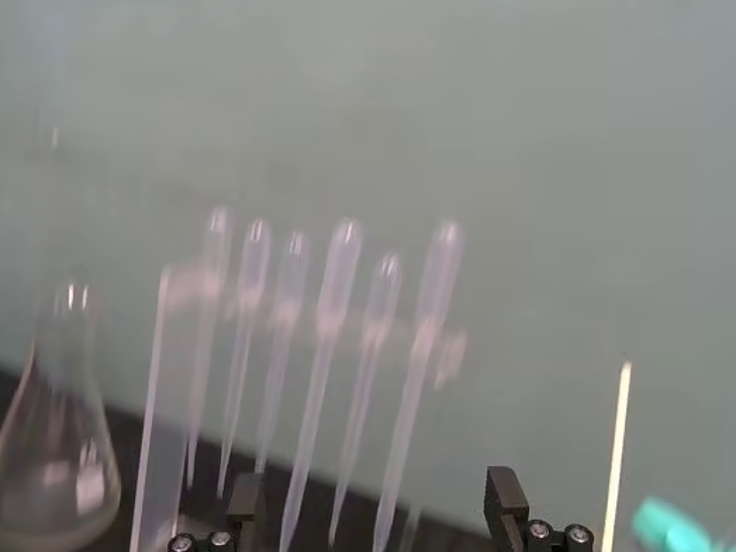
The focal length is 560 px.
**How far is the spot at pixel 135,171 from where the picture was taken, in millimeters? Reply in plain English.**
Approximately 748 mm.

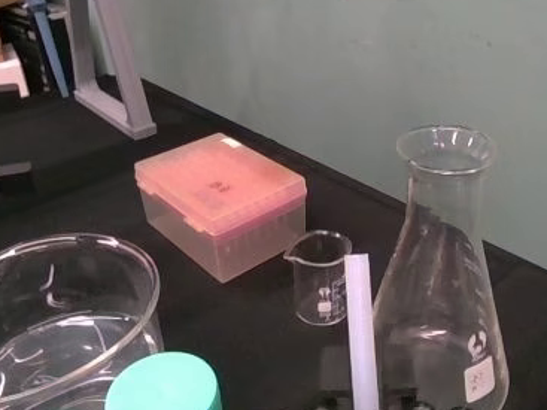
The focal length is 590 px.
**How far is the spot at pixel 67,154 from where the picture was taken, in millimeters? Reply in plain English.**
Approximately 621 mm.

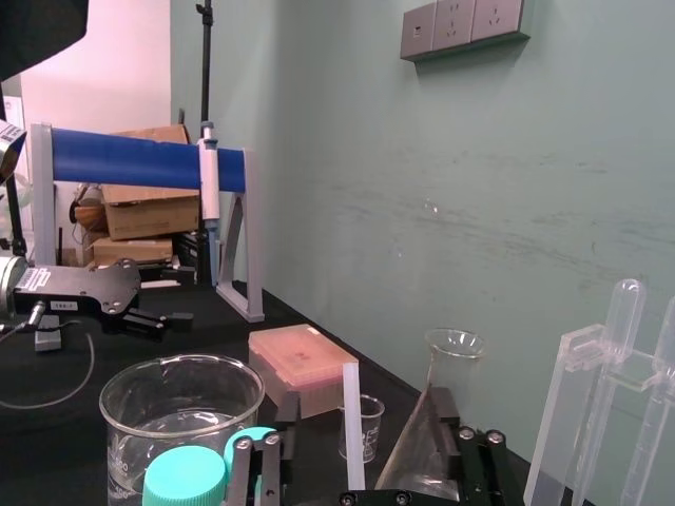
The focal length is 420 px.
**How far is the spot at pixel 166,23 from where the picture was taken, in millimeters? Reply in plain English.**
Approximately 2393 mm.

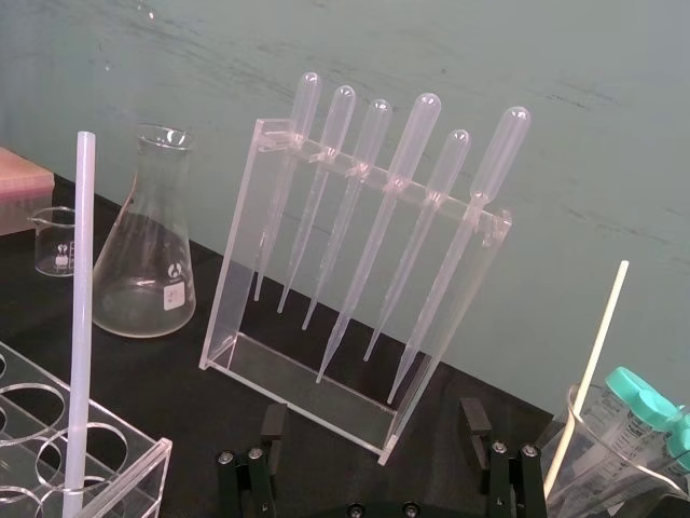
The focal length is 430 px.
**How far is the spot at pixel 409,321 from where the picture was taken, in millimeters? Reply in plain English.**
Approximately 680 mm.

